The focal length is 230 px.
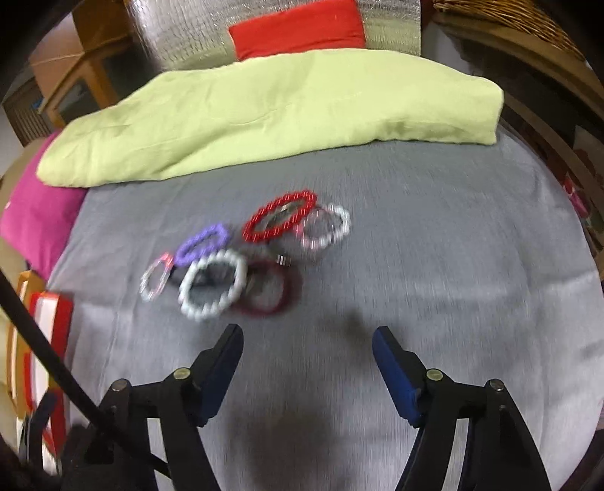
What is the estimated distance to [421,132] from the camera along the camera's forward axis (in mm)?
229

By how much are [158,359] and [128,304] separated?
0.083 m

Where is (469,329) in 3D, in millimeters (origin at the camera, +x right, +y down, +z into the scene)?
(123, 48, 139)

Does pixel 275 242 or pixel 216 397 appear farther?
pixel 275 242

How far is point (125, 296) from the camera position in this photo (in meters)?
0.204

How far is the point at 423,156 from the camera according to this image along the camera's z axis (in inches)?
9.20

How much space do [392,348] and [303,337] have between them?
7.8 centimetres

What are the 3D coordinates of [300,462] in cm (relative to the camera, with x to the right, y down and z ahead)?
(-0.4, 13.0, 11.3)

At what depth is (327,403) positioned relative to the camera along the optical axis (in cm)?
13.2

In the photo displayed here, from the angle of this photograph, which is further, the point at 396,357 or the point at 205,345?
the point at 205,345

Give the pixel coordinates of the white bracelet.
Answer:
[211, 289]

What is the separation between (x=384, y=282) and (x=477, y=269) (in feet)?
0.293

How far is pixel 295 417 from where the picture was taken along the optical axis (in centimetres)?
13.0

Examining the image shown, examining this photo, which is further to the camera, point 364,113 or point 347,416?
point 364,113

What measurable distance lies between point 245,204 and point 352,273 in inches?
5.24

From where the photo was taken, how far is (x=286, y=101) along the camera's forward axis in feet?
0.815

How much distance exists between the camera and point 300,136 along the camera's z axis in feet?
0.820

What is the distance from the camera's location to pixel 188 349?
163 mm
